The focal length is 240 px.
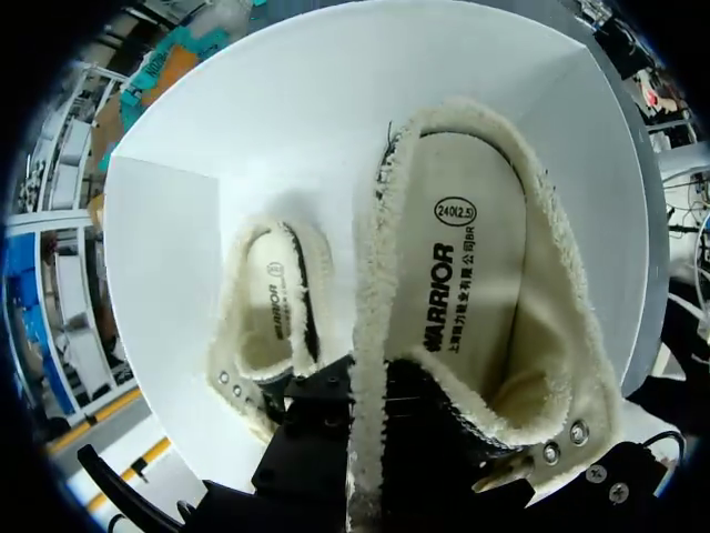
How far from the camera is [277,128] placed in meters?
0.20

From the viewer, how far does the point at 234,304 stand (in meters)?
0.18

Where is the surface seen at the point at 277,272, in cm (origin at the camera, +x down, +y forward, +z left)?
(-0.1, 19.0, 7.1)

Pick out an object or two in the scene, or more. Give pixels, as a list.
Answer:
- shoe (477, 288)

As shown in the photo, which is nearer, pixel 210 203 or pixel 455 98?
pixel 455 98

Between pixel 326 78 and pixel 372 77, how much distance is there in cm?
4.9

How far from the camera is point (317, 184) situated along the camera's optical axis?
0.655 feet

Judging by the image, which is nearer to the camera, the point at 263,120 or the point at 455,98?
the point at 455,98

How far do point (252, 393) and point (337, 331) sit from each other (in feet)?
0.32

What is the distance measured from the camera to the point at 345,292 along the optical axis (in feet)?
0.69

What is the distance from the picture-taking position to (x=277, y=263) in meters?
0.19

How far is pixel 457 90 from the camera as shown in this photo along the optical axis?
16.9 centimetres

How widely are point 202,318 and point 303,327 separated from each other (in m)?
0.13

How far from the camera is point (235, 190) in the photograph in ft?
0.69

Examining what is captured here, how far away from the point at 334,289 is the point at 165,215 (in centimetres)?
17.1

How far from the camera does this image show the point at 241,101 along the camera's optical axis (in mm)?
197

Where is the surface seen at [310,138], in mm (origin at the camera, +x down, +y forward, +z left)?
(-129, 195, 50)
